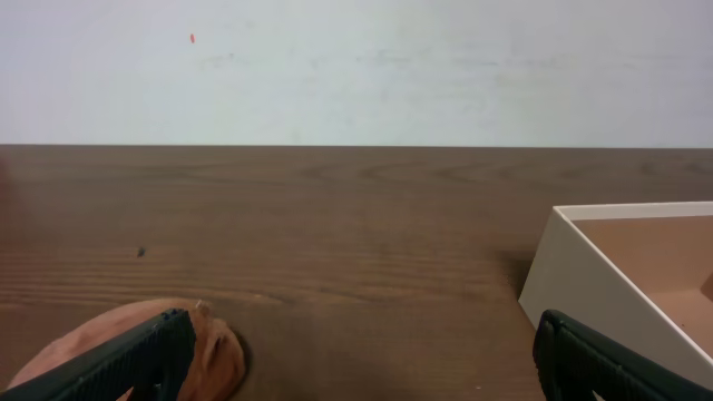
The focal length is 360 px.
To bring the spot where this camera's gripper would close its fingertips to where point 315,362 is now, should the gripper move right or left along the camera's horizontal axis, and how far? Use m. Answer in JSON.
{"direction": "left", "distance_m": 0.032}

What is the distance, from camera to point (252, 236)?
1.297 ft

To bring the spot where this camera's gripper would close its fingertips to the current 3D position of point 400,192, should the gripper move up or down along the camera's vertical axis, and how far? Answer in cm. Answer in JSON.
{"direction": "up", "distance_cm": 4.6}

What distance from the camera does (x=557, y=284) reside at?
270mm

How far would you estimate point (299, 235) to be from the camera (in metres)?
0.40

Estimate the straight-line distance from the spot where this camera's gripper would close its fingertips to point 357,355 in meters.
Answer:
0.20

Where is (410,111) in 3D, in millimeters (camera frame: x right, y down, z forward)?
(82, -145, 586)

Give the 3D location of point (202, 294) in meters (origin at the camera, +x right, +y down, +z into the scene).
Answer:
(-0.141, 0.083, 0.322)

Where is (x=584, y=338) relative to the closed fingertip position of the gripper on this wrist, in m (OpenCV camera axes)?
(0.048, -0.005, -0.020)

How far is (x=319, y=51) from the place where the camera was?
20.94 inches

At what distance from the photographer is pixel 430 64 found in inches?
21.63

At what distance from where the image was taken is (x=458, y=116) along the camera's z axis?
1.952ft

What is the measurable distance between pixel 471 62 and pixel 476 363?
1.459 ft

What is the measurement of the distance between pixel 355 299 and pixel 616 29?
56.6 centimetres

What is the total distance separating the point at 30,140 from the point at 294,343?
0.60m

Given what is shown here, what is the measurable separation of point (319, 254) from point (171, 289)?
0.14m

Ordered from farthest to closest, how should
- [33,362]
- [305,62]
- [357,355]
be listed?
[305,62] → [357,355] → [33,362]

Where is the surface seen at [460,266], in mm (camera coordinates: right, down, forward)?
(102, 66, 364)

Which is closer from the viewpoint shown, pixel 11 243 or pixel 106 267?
pixel 106 267

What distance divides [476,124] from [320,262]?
38.6 cm

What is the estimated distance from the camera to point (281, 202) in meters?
0.46

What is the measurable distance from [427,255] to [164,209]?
316 mm

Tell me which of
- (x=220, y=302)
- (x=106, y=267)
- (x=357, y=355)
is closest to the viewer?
(x=357, y=355)

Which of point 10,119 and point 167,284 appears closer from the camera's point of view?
point 167,284

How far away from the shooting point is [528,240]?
40.4 centimetres

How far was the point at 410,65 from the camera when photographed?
1.800 ft

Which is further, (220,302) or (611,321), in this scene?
(220,302)
